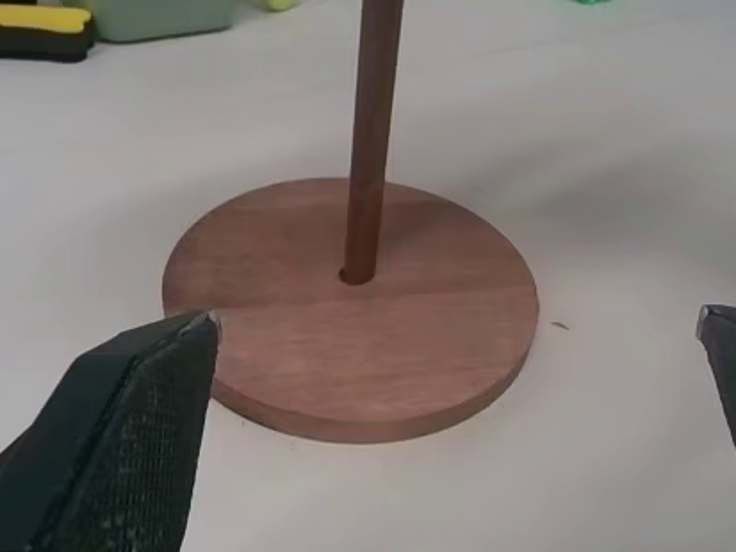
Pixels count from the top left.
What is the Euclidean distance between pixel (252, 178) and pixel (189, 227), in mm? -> It's about 46 millimetres.
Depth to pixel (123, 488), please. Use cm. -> The camera is 7.0 centimetres from pixel (123, 488).
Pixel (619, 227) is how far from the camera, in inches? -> Approximately 12.7 inches.
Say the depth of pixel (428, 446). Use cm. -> Close to 21.8 centimetres.
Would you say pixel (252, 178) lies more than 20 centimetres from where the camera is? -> yes
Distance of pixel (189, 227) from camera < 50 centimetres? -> yes
